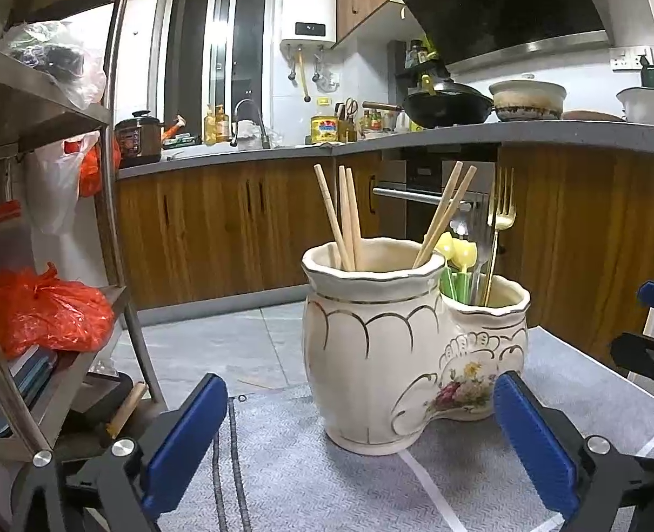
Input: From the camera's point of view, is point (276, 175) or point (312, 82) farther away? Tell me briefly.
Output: Point (312, 82) lies farther out.
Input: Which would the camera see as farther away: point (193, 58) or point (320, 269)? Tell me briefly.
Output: Point (193, 58), by depth.
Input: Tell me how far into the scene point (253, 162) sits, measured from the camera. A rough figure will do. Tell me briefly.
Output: Its depth is about 1.5 metres.
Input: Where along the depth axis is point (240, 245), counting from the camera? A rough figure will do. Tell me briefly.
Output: It's 1.6 metres away.
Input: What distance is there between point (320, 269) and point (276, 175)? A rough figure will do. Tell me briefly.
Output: Looks like 1.5 metres.
